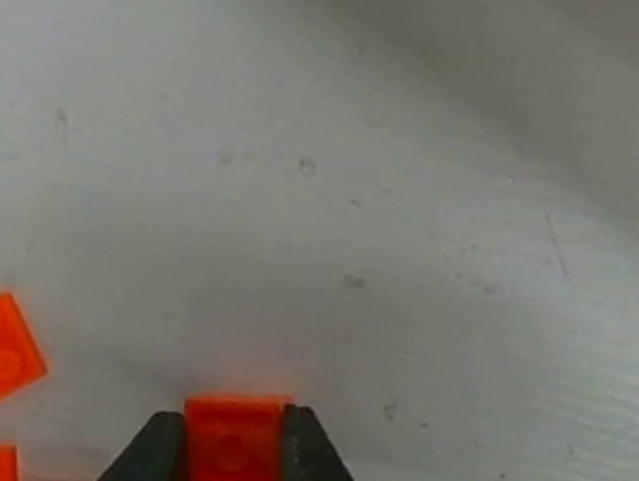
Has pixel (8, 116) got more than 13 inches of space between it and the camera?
no

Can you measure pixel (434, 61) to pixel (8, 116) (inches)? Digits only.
2.9

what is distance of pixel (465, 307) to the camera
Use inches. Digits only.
5.8

